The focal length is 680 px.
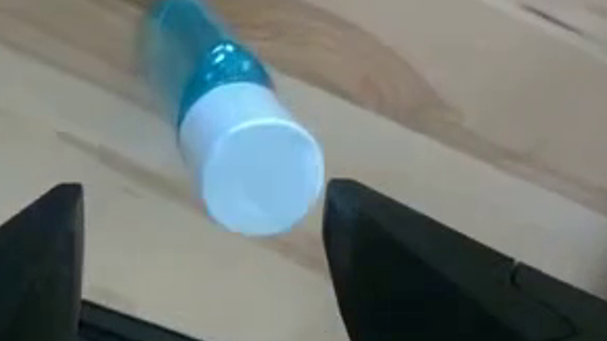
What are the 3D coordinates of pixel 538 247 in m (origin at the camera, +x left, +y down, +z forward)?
(-0.076, 0.025, 0.254)

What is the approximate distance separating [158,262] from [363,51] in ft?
0.31

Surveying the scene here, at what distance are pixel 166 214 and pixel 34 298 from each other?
0.15 metres

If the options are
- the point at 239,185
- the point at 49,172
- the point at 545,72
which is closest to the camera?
the point at 239,185

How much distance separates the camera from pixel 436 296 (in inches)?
3.19

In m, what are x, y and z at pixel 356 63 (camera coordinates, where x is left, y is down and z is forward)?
(-0.015, -0.032, 0.209)

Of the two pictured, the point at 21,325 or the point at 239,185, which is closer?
the point at 21,325

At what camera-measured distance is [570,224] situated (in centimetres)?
25.3

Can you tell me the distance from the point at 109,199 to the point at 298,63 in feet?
0.23

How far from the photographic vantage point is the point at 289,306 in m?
0.24

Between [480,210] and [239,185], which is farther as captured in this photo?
[480,210]

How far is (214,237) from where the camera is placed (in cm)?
22.3

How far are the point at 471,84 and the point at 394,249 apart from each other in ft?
0.47

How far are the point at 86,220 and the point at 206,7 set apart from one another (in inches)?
3.07

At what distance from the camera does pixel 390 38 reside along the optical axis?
0.21m

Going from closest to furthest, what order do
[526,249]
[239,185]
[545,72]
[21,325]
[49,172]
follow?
1. [21,325]
2. [239,185]
3. [49,172]
4. [545,72]
5. [526,249]

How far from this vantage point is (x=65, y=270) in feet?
0.28

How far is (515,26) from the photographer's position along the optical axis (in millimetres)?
216

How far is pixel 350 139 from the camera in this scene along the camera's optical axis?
0.22 m

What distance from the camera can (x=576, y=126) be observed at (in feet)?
0.78

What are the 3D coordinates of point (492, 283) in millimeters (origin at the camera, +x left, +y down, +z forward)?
(-19, 12, 79)

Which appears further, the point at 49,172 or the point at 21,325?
the point at 49,172
